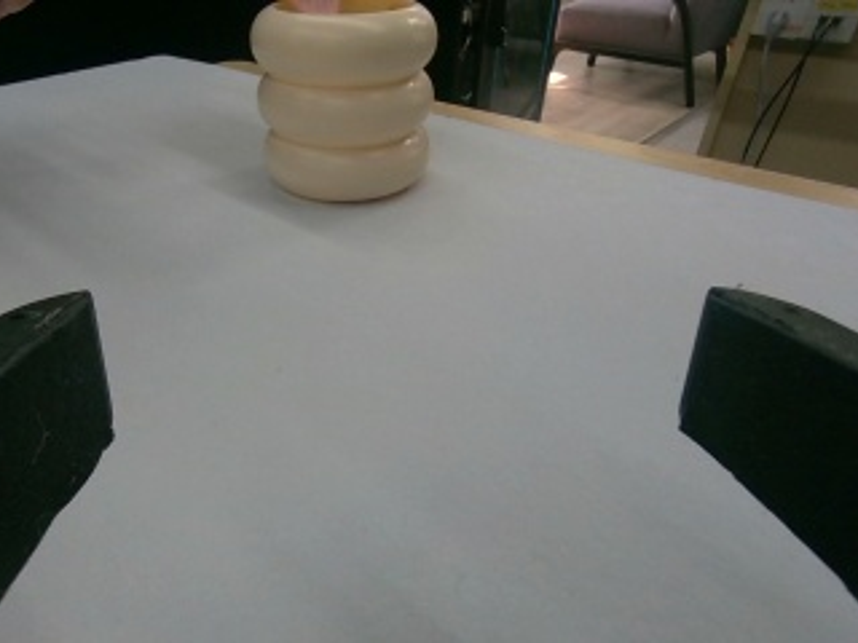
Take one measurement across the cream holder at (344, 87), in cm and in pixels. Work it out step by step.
Physical size ≈ 9.6 cm
Edge pixels: (258, 103), (430, 103)
Apparent size = 430 - 258 = 172 px
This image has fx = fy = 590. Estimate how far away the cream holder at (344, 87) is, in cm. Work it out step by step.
Distance from the camera = focal length × physical size / apparent size = 590 × 9.6 / 172 = 32.9 cm
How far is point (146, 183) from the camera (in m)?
0.370
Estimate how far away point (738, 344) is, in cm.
7.1
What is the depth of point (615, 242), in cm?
29.9
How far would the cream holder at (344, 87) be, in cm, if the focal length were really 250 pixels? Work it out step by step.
Distance from the camera = focal length × physical size / apparent size = 250 × 9.6 / 172 = 14.0 cm
